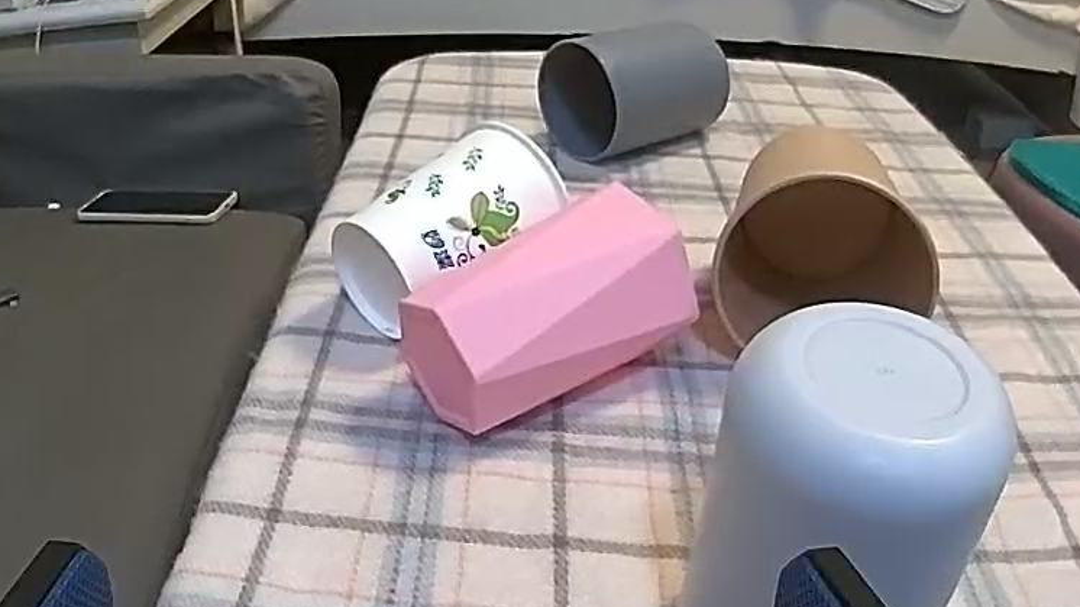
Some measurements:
If I'm looking into the lens and want the brown paper cup near (815, 229) moved next to the grey cup near (614, 91), do I move it to my left or right?
[a] left
[b] right
[b]
To widen the gap between the pink faceted cup near (589, 289) and the brown paper cup near (815, 229) by nudging only the brown paper cup near (815, 229), which side of the brown paper cup near (815, 229) do you touch, right or left, in the camera's view?
[a] right
[b] left
[b]
Scanning this photo from top to bottom, which of the grey cup near (614, 91) or the brown paper cup near (815, 229) do you reach last?
[a] the brown paper cup
[b] the grey cup
[a]
Sliding a ruler held flat across the picture from its bottom edge upward, which of the grey cup near (614, 91) or the brown paper cup near (815, 229) does the ruler reach first?
[a] the grey cup
[b] the brown paper cup
[b]
